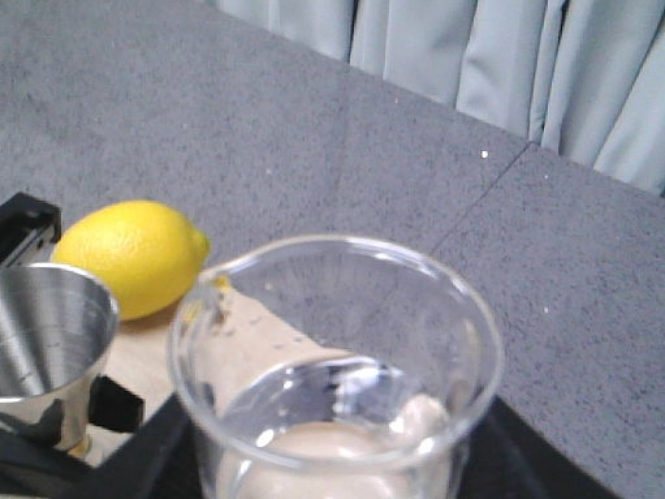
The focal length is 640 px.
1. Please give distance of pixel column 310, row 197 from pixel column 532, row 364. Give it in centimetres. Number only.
20.9
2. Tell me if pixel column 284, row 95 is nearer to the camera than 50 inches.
yep
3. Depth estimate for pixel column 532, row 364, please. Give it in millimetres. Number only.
405
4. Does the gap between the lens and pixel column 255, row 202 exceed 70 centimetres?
nope
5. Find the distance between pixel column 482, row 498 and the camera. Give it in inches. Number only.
3.8
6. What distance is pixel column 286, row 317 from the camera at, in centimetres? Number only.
12.4
